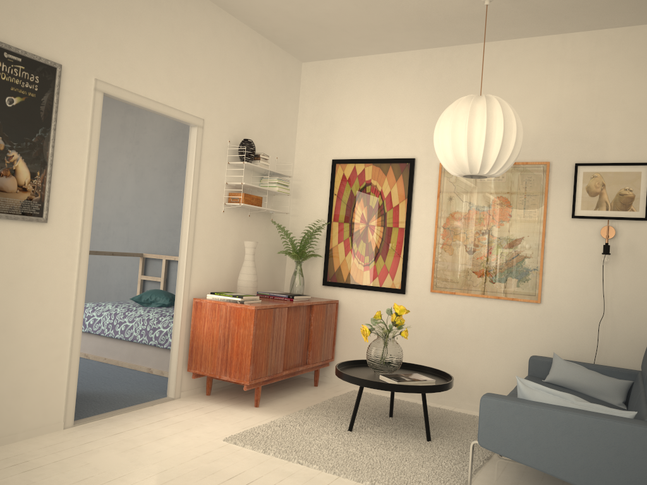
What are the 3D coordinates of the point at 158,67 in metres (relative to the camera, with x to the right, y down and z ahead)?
(-1.09, -1.13, 3.70)

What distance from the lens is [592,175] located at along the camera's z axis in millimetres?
4017

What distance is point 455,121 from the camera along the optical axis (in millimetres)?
3348

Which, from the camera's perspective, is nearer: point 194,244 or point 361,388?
point 361,388

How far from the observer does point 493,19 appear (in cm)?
405

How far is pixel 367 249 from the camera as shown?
4.81m

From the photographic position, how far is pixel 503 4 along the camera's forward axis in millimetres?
3789

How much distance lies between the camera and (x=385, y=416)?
3924 mm

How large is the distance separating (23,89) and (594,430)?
3.16 m

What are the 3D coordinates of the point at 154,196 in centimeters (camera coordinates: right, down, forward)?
(-183, -46, 607)

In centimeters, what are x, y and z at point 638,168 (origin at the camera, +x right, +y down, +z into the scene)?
(218, -49, 389)

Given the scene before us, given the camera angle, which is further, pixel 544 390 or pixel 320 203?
pixel 320 203

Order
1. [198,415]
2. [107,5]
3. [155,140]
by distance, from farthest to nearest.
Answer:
[155,140], [198,415], [107,5]

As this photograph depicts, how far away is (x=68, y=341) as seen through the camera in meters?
3.21

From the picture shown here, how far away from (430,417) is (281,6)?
316 centimetres

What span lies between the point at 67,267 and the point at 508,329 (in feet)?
10.1

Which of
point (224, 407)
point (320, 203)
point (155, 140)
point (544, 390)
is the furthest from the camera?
point (155, 140)

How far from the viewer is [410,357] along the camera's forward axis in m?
4.59

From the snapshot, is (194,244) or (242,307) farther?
(194,244)

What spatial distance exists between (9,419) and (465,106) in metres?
3.07

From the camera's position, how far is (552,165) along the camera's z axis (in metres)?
4.16

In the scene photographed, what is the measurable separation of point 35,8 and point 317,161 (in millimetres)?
2685

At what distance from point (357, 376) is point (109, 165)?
168 inches
